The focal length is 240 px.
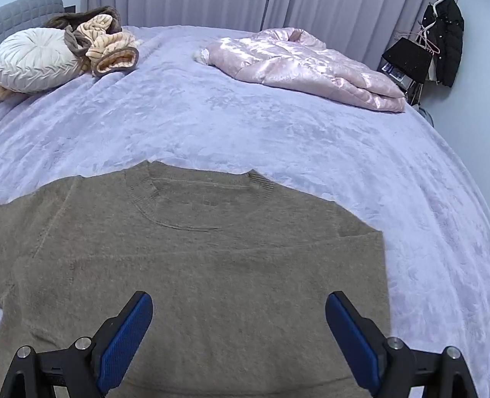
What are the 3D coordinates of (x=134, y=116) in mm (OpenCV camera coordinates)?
(-189, -150, 364)

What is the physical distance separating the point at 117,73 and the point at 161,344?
63.2cm

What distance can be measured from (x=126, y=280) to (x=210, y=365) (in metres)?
0.106

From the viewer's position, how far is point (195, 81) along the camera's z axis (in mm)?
488

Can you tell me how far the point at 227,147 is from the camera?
0.330 meters

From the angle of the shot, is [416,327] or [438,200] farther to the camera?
[438,200]

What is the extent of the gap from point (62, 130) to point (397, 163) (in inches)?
24.24

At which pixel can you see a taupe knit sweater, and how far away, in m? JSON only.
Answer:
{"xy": [186, 275], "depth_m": 0.198}

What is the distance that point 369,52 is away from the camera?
4.306ft

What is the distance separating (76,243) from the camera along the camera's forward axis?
0.198 m

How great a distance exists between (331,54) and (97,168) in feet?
2.967

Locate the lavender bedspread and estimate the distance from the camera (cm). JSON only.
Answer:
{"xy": [282, 134], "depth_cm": 37.0}

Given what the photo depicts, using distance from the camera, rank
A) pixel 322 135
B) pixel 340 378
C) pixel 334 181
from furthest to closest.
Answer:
pixel 322 135 → pixel 334 181 → pixel 340 378

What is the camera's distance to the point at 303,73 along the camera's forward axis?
0.509 m

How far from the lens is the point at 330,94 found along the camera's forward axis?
1.730 feet

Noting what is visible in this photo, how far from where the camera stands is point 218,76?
543mm

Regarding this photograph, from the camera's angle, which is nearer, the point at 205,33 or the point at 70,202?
the point at 70,202

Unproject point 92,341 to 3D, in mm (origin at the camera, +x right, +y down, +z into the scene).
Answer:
(-57, 51, 61)

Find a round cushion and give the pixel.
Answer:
(32, 61)

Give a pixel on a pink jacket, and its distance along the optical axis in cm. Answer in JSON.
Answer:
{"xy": [305, 69], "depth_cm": 50.6}

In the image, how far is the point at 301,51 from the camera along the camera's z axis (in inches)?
26.75
